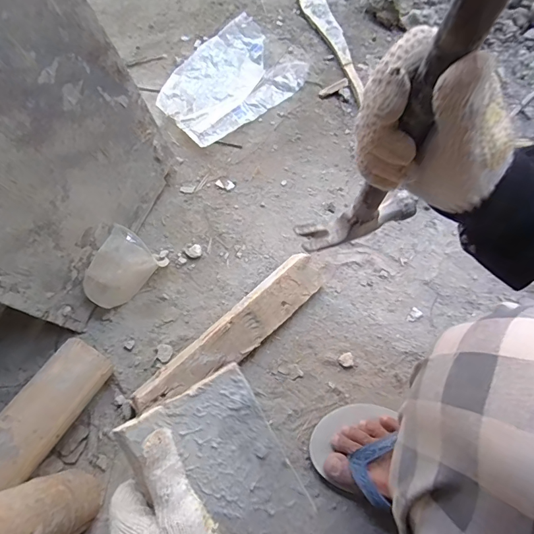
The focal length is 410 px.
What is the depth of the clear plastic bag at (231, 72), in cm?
72.4
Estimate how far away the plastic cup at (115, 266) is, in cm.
55.9
